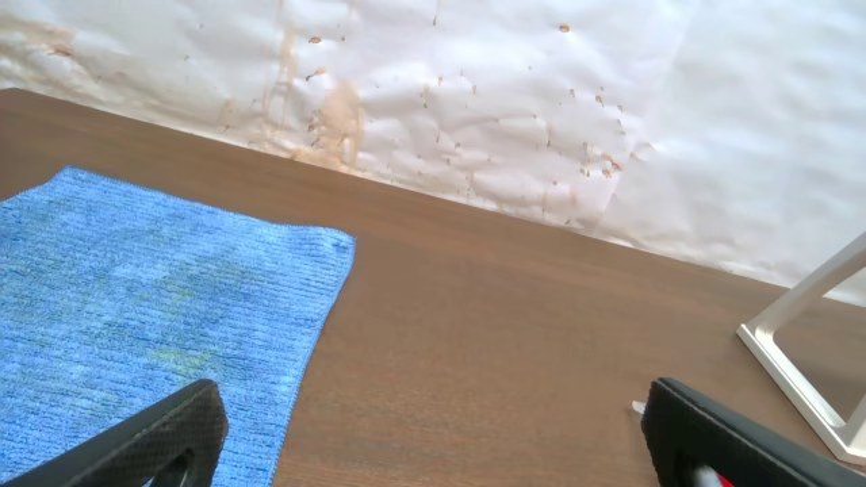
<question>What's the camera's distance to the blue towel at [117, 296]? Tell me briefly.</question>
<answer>Close to 12.3 inches.</answer>
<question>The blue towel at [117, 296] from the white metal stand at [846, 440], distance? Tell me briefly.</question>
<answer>About 23.3 inches.</answer>
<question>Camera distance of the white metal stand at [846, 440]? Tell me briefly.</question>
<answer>It's 14.5 inches away.</answer>
